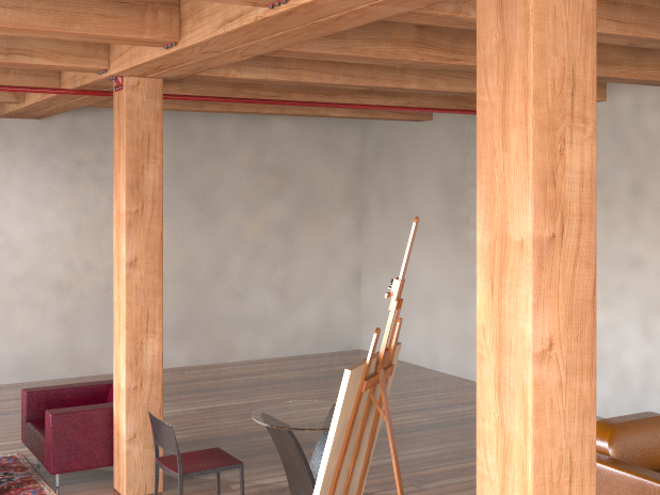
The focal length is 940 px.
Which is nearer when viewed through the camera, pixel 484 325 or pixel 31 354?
pixel 484 325

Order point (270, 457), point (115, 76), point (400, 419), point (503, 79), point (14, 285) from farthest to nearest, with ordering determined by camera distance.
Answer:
point (14, 285) > point (400, 419) > point (270, 457) > point (115, 76) > point (503, 79)

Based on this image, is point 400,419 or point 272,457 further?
point 400,419

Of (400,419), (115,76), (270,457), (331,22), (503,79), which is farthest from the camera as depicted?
(400,419)

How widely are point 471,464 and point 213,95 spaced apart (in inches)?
158

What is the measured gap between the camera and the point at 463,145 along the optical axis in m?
11.2

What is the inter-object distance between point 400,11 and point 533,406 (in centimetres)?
206

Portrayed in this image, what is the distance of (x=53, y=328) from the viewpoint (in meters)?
11.3

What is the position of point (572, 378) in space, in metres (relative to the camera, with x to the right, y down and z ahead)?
(0.81, 0.43, 3.18)

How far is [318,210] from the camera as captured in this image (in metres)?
13.0

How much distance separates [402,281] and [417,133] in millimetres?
8299

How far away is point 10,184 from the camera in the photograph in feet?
36.1

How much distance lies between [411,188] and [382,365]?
8.39 meters

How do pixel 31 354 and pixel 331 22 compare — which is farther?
pixel 31 354

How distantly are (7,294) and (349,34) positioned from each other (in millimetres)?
6611

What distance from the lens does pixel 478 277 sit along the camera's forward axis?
3.31 metres

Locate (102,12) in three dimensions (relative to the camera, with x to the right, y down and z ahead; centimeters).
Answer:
(-128, -132, 527)

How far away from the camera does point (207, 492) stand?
7166 mm

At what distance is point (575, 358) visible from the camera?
10.4ft

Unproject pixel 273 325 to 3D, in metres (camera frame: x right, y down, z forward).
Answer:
(-0.76, 1.05, 12.76)

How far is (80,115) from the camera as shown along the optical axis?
1134 cm

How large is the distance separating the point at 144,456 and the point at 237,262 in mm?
5544

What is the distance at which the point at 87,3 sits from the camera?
17.1 ft
